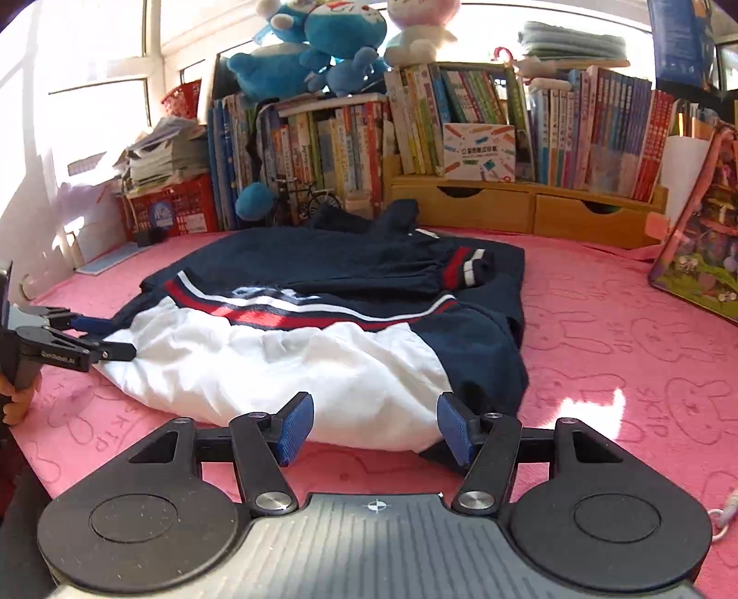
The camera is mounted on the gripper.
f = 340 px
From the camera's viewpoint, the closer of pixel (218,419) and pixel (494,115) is pixel (218,419).
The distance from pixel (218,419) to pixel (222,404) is 1.1cm.
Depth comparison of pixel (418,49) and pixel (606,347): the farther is pixel (418,49).
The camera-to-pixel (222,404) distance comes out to 19.1cm.
